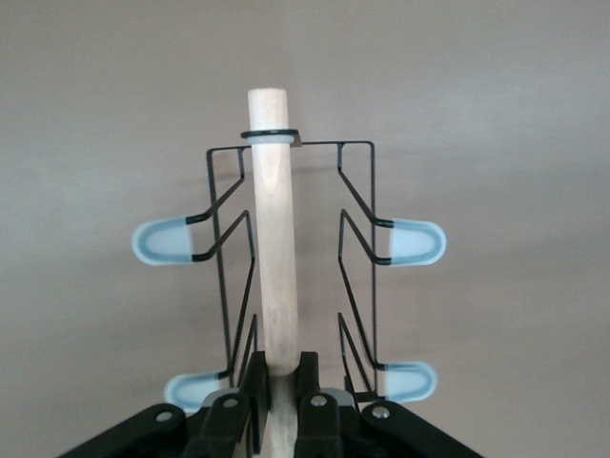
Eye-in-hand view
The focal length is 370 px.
Prompt: Next: depth of the surface at 447,275 minus depth of the handle near 274,248.
Response: ~289 mm

Prompt: Quick one: depth of the surface at 524,410?
Response: ~447 mm

Prompt: What's the as-the-crow-flies distance from the surface at 437,133 to the handle near 274,248?
Response: ~331 mm

Prompt: camera to the surface at 494,31 distance pls
Response: ~391 mm

